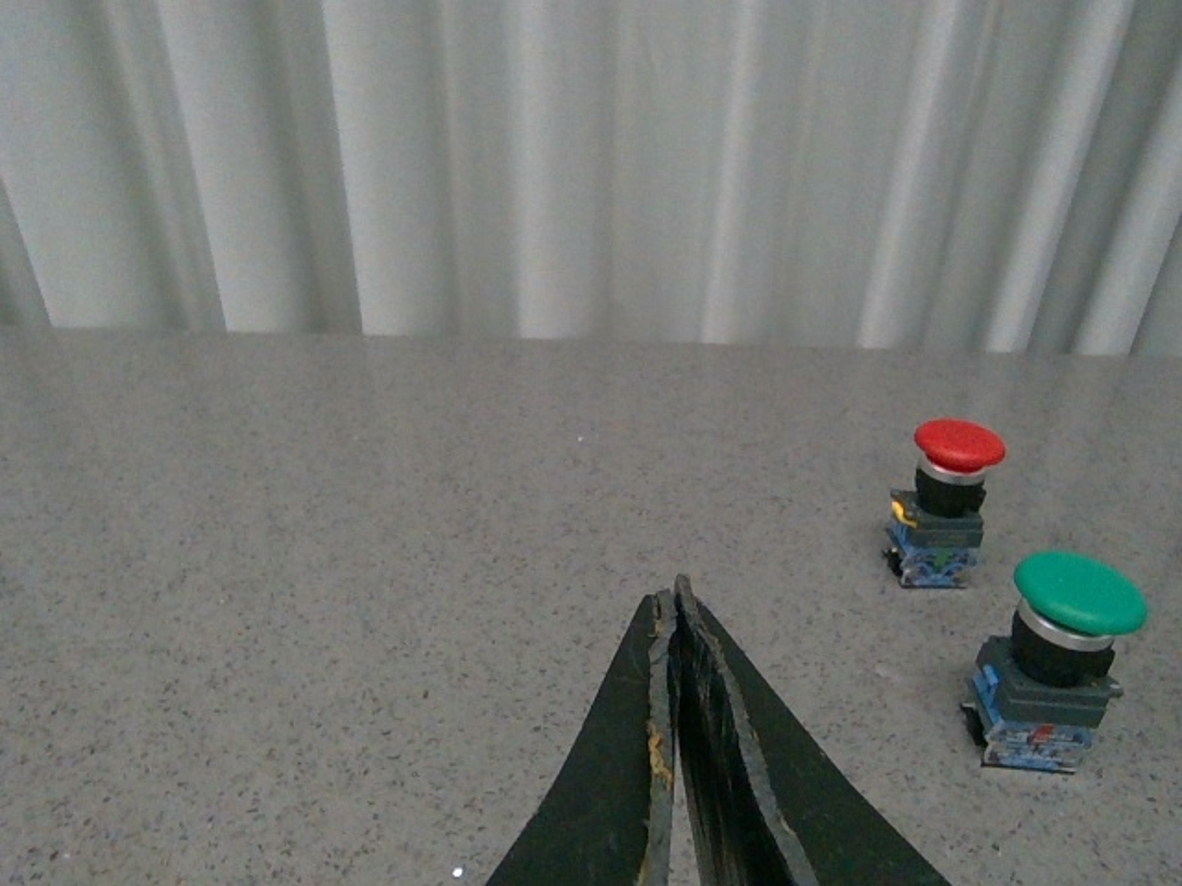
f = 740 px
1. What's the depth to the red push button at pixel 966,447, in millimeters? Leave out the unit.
323
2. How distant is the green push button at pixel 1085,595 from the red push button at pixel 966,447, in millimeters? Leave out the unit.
103
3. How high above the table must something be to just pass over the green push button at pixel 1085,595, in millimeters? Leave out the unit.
78
